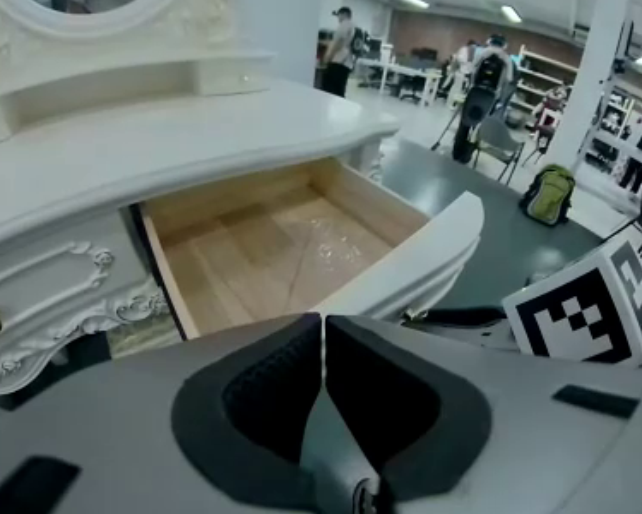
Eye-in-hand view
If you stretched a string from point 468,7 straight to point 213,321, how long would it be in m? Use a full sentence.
As the crow flies, point 468,7 to point 213,321 is 6.575 m.
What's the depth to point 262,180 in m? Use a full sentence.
The depth of point 262,180 is 0.413 m.
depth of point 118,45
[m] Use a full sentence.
Point 118,45 sits 0.322 m from the camera.
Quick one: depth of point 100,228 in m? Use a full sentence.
By my estimate, point 100,228 is 0.236 m from the camera.
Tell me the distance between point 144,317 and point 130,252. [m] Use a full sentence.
The vector from point 144,317 to point 130,252 has a length of 0.128 m.
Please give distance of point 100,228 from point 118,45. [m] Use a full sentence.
Point 100,228 and point 118,45 sit about 0.424 m from each other.
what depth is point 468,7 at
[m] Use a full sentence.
Relative to the camera, point 468,7 sits at a depth of 3.226 m.
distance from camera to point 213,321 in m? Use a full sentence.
The camera is separated from point 213,321 by 0.284 m.
